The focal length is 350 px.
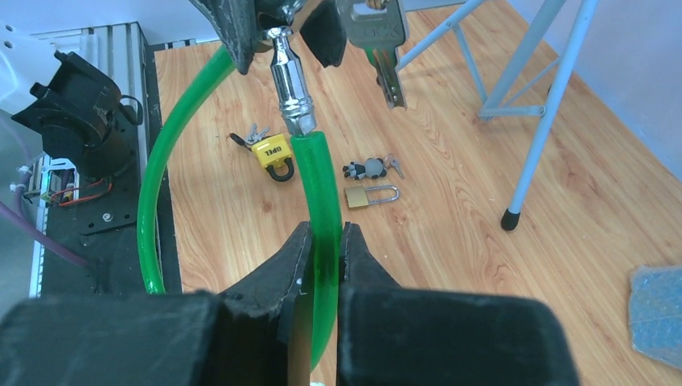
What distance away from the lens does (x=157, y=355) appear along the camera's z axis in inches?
1.20

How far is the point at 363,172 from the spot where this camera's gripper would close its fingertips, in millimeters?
326

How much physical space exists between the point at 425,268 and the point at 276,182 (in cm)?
22.1

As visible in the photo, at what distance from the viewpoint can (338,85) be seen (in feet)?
1.851

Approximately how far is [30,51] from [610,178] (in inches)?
28.27

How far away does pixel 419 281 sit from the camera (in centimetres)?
40.7

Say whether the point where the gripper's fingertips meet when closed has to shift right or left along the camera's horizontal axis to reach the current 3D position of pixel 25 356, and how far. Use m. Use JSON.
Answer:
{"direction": "left", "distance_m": 0.022}

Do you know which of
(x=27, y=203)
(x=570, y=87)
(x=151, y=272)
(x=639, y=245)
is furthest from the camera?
(x=570, y=87)

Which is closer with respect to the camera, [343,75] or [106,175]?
[106,175]

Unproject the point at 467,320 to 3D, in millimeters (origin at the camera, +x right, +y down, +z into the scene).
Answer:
(12, 12, 32)

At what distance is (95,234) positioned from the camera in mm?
407

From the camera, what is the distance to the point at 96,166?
0.406 meters

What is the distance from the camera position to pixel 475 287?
1.337ft

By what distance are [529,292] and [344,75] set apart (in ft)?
1.374

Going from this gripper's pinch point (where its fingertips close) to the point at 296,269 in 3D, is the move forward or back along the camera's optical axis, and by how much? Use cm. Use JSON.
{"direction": "back", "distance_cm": 5.6}

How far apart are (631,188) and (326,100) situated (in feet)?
1.538

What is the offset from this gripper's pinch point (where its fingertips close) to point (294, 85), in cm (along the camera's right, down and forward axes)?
(-0.6, -4.8, -5.0)

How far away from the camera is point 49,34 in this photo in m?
0.579

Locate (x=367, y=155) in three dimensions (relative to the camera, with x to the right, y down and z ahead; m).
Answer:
(0.044, -0.051, 0.497)

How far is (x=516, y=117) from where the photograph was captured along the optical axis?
554 millimetres

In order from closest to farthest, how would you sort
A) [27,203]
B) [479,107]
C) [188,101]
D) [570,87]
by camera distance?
[188,101] < [27,203] < [479,107] < [570,87]

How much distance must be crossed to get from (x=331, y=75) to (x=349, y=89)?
0.044 metres

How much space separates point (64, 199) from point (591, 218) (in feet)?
2.260

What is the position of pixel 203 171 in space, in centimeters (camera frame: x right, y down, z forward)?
(-18.2, -2.6, 46.6)

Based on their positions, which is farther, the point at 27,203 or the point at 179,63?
the point at 179,63

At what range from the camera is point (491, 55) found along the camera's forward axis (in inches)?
24.83

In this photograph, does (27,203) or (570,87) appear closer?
(27,203)
